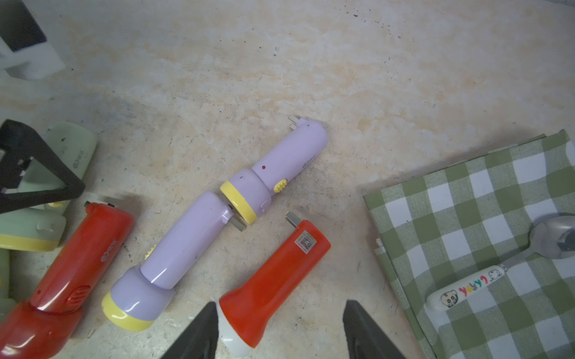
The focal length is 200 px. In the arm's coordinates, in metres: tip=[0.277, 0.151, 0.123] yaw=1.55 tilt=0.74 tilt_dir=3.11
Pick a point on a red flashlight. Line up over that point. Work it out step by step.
Red flashlight: at (273, 279)
Going straight down, the gripper lands at: (284, 282)
Error right in the picture: about -0.009 m
Error up in the picture: about 0.002 m
Picture right, in the arm's axes = (cos(yaw), sin(yaw)) = (cos(1.55), sin(1.55)) = (0.021, 1.000)
Picture up, in the arm's axes = (-sin(yaw), cos(yaw)) = (-1.000, 0.021)
Move = error right * picture right + error up * picture up = -0.009 * (0.021, 1.000) + 0.002 * (-1.000, 0.021) = (-0.002, -0.009) m
New position = tip + move = (0.277, 0.151) + (-0.002, -0.009) = (0.275, 0.142) m
Distance to move = sqrt((-0.002)^2 + (-0.009)^2) = 0.009 m
Lined up to begin with (within 0.02 m)? 0.009 < 0.02, so yes
